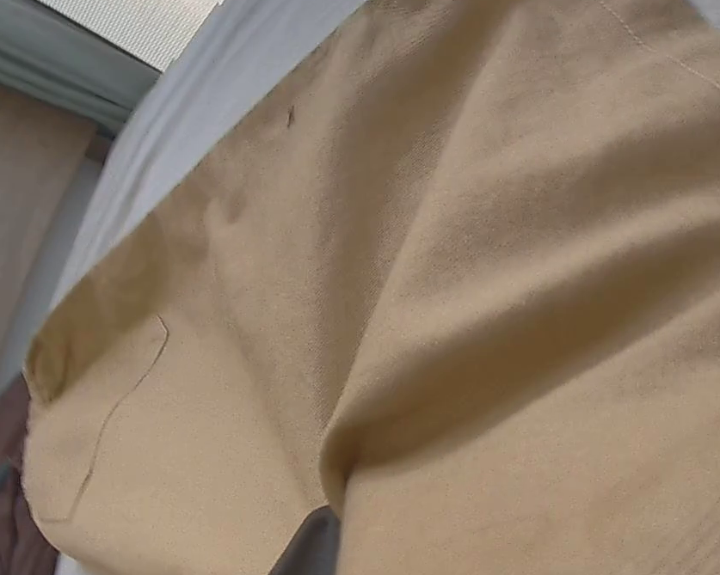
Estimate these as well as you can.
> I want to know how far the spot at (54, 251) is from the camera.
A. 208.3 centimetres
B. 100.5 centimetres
B. 100.5 centimetres
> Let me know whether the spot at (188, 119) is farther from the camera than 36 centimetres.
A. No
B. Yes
B. Yes
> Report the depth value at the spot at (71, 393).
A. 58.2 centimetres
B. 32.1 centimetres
B. 32.1 centimetres
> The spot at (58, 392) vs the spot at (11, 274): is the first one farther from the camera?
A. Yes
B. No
B. No
